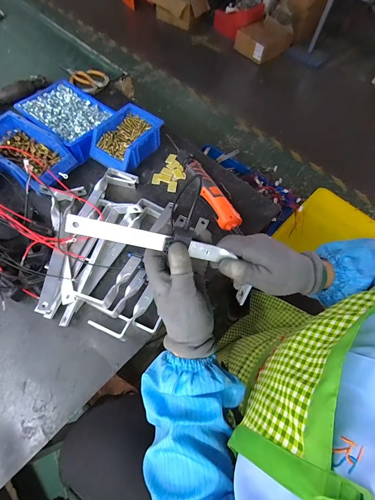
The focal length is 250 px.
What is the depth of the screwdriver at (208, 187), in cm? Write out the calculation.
Opposite edges: (166, 136), (240, 233)
True size across the line of sight ≈ 27.6 cm
Apparent size = √((240 - 166)² + (233 - 136)²) = 122 px
Distance = focal length · true size / apparent size = 250 · 27.6 / 122 = 56.6 cm
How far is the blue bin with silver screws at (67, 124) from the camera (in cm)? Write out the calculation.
Opposite edges: (17, 102), (85, 161)
True size across the line of sight ≈ 21.8 cm
Apparent size = √((85 - 17)² + (161 - 102)²) = 90 px
Distance = focal length · true size / apparent size = 250 · 21.8 / 90 = 60.6 cm
